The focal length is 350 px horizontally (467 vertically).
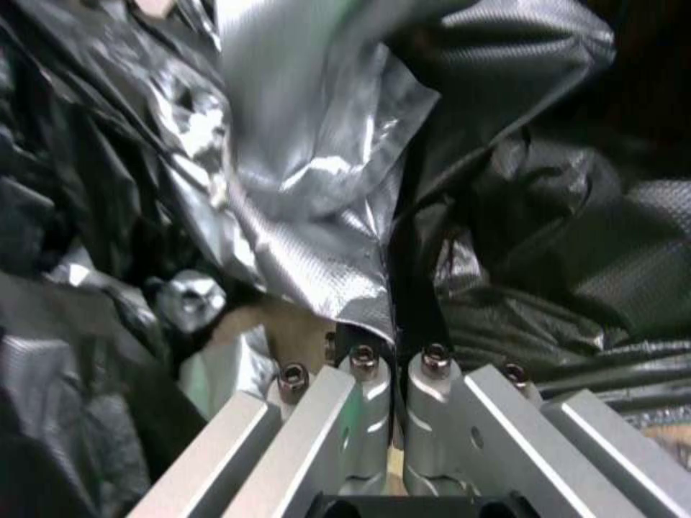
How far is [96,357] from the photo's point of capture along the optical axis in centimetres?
15.8

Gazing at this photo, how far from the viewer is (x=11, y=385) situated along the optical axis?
138 millimetres

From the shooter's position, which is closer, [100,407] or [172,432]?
[100,407]

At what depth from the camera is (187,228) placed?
301 millimetres

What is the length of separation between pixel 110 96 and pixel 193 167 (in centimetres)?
7.2

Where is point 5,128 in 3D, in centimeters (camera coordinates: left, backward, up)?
(29.3, -29.7, 8.5)

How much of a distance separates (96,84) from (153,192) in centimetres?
7.2

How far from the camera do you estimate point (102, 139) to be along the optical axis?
285mm

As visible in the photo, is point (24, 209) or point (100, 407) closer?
point (100, 407)

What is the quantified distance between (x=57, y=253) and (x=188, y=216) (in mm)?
165

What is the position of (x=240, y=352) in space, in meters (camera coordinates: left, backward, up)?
(0.102, -0.336, -0.066)

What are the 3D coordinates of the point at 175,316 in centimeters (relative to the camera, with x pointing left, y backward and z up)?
(16.7, -33.9, -4.1)

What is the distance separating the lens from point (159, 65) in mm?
288

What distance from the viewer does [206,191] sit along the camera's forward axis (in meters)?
0.29

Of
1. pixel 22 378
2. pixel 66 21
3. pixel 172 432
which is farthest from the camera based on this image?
pixel 66 21

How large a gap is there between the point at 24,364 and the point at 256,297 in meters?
0.25

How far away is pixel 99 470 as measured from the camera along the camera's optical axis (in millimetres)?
152

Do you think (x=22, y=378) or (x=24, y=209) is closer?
(x=22, y=378)

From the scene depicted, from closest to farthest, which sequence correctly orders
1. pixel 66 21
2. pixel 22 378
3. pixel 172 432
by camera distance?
pixel 22 378 < pixel 172 432 < pixel 66 21

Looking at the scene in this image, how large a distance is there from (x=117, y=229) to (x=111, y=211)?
0.01 m

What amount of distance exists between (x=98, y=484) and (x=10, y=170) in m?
0.28

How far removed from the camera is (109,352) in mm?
163

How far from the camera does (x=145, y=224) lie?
303mm
